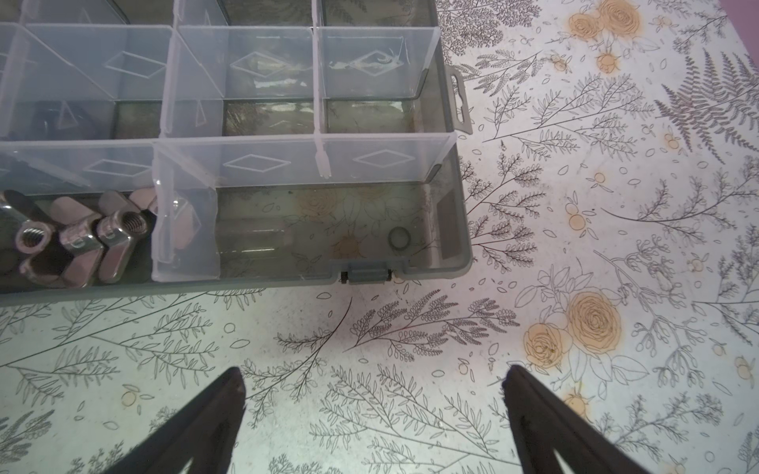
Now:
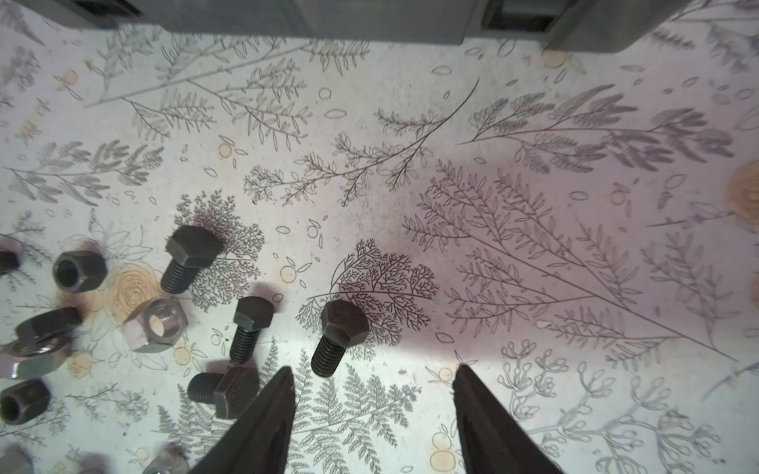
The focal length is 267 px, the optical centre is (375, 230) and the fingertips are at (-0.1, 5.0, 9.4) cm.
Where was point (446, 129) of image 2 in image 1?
[333, 340]
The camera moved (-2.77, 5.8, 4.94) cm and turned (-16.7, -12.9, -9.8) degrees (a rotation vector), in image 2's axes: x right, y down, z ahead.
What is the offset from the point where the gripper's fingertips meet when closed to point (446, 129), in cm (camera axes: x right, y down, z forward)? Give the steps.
Match in image 1: (333, 340)
Lens distortion: small, but non-square pixels can throw off triangulation
Depth ≈ 13.1 cm
Right of the camera ≈ 3.5 cm
Down from the camera ≈ -4.7 cm
From the fingertips = (right, down, depth) - fingertips = (3.5, -4.7, 13.1) - (-0.1, 5.0, 9.4) = (3.6, -9.7, 3.7) cm
Between the fingers? no
